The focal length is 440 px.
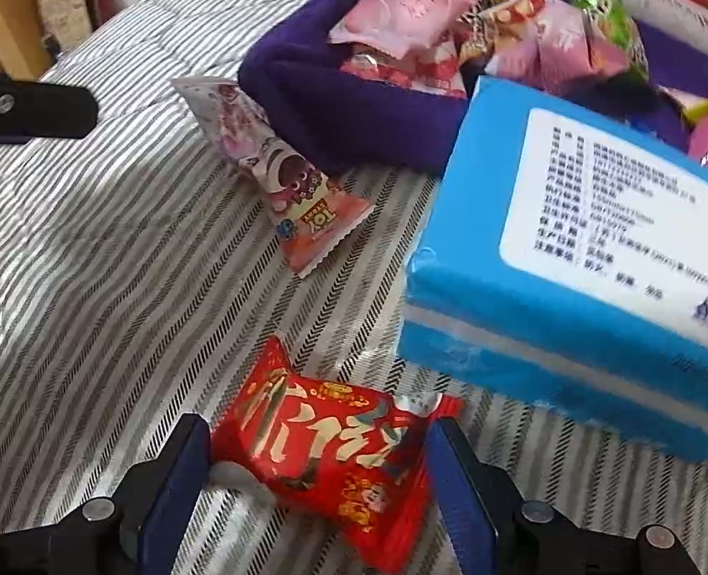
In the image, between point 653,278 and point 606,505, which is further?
point 606,505

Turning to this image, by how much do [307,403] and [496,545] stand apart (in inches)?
2.64

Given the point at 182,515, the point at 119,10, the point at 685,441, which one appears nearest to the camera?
the point at 182,515

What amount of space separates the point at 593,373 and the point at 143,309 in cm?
15.7

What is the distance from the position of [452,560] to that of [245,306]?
0.370 ft

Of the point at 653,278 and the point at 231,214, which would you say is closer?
the point at 653,278

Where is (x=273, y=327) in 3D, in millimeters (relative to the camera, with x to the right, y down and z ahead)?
(-28, 14, 155)

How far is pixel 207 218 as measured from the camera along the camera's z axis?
0.599 ft

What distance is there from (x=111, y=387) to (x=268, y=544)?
80 mm

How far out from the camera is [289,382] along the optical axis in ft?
0.41

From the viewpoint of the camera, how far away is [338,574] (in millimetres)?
112

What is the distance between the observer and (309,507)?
0.11 metres

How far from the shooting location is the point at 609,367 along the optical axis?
0.325 feet

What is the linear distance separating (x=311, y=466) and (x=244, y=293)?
0.07 metres

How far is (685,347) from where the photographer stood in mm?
86

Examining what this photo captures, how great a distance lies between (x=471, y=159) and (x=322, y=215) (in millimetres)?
67

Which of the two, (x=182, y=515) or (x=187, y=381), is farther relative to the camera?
(x=187, y=381)

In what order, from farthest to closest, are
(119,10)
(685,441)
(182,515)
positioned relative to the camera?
(119,10), (685,441), (182,515)

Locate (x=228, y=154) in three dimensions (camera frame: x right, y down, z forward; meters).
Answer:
(-0.051, -0.056, 0.173)

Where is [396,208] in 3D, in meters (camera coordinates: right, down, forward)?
(0.018, -0.033, 0.182)

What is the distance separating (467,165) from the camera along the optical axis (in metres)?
0.11

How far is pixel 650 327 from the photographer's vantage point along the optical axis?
89 mm

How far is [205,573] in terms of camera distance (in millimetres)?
110
